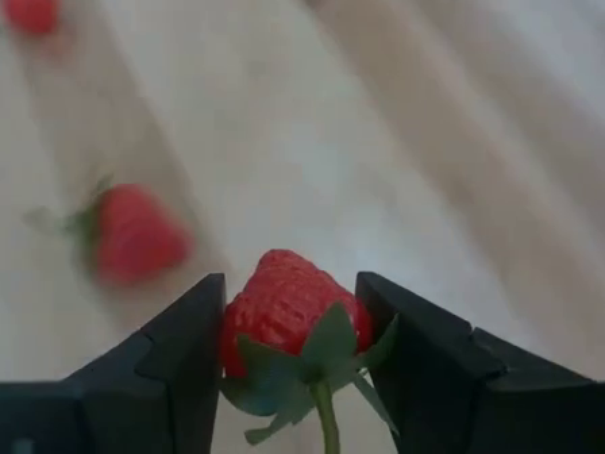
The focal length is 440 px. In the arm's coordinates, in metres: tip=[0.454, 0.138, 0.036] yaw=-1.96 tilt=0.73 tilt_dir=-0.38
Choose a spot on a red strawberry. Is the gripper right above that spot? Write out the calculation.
Red strawberry: pixel (281, 310)
Spot straight below the gripper: (293, 288)
Offset right in the image: about -0.004 m
Offset up in the image: about -0.009 m
Image right, in the arm's axes = (cos(yaw), sin(yaw)) = (cos(-1.96), sin(-1.96)) = (-0.379, -0.925)
Image up, in the arm's axes = (-sin(yaw), cos(yaw)) = (0.925, -0.379)
Move = offset right * image right + offset up * image up = -0.004 * (-0.379, -0.925) + (-0.009) * (0.925, -0.379) = (-0.007, 0.007) m
Goal = tip + move = (0.454, 0.138) + (-0.007, 0.007) = (0.447, 0.145) m
Length of the move = sqrt((-0.007)^2 + 0.007^2) = 0.010 m
Lined up (within 0.02 m)? 0.010 < 0.02, so yes
